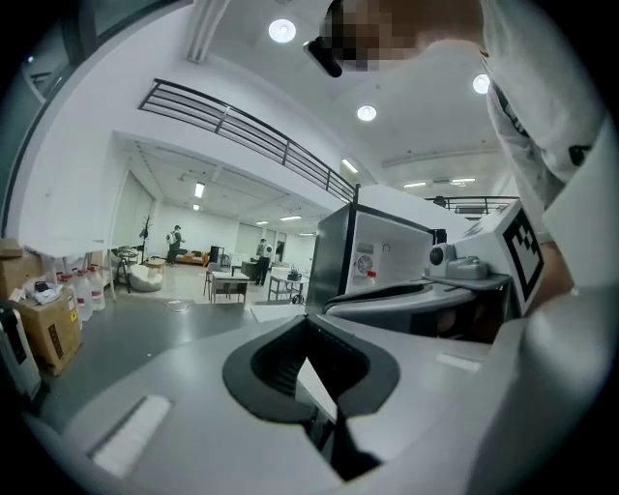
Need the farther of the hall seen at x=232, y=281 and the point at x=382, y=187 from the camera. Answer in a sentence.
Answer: That would be the point at x=382, y=187.
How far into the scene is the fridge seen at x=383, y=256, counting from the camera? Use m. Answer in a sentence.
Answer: Its depth is about 0.67 m.
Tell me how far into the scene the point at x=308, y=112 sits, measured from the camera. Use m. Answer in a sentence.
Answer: Its depth is about 3.37 m.
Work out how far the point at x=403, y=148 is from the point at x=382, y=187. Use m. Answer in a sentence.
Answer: I'd say 2.65 m.
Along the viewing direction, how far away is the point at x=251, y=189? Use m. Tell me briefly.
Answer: Maybe 3.59 m.
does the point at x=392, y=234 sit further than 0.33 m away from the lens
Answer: yep
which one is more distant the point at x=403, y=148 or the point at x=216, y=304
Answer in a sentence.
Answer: It would be the point at x=403, y=148.
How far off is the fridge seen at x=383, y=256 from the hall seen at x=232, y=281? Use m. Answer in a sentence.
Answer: That's roughly 2.52 m.
